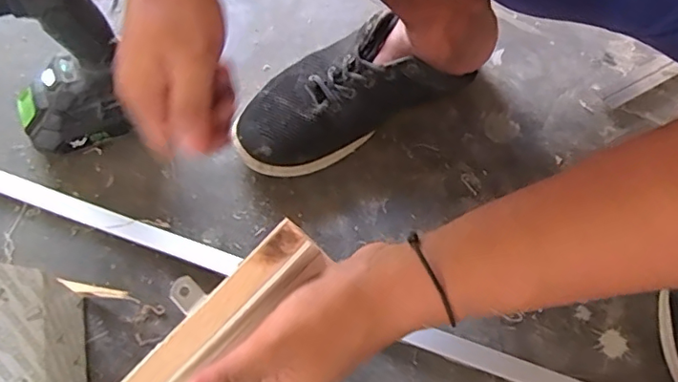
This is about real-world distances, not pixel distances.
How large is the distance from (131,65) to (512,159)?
1.218ft

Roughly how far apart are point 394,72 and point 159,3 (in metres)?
0.240

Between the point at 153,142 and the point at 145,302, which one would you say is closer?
the point at 153,142

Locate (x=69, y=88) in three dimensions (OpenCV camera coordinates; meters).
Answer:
(-0.234, -0.089, 0.468)

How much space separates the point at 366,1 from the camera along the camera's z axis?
601 millimetres

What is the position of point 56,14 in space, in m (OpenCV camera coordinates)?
(-0.214, -0.133, 0.409)

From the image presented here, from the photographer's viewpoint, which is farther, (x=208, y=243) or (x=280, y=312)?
(x=208, y=243)

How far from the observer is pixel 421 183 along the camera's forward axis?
20.38 inches

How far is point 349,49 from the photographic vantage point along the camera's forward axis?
0.508 metres

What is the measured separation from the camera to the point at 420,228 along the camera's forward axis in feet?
1.643

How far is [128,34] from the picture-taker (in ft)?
1.007

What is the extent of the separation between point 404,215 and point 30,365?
31.6cm

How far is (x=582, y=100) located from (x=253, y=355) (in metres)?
0.454

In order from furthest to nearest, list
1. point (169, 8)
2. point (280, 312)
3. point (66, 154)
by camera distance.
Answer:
point (66, 154) > point (169, 8) > point (280, 312)

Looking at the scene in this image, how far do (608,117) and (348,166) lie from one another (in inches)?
10.76

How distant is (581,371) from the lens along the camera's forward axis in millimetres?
441

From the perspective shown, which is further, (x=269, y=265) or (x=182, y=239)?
(x=182, y=239)

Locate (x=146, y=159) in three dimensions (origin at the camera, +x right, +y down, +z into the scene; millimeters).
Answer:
(-185, -31, 518)

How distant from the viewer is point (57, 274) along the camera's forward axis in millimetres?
465

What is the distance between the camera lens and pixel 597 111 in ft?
1.821

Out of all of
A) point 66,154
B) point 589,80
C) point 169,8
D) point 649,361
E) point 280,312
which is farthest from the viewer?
point 589,80

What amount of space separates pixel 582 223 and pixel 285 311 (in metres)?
0.143

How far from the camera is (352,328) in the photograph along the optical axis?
0.263 m
